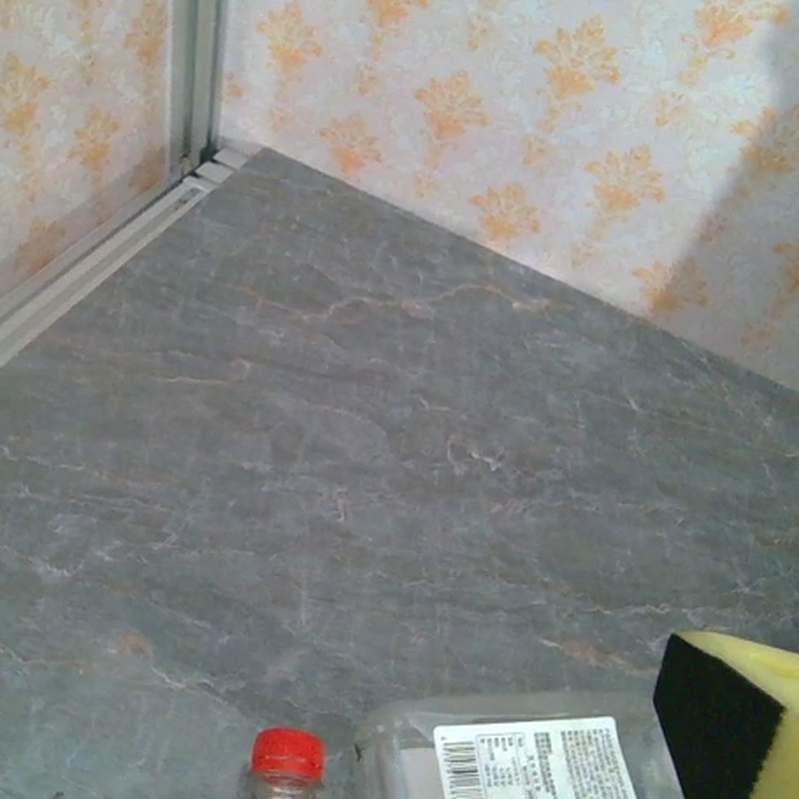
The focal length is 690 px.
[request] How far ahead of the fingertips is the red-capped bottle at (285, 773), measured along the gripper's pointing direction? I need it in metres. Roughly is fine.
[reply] Approximately 0.12 m.
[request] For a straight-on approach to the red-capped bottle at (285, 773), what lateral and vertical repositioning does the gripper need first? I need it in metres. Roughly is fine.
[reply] 0.01 m left, then 0.18 m down.
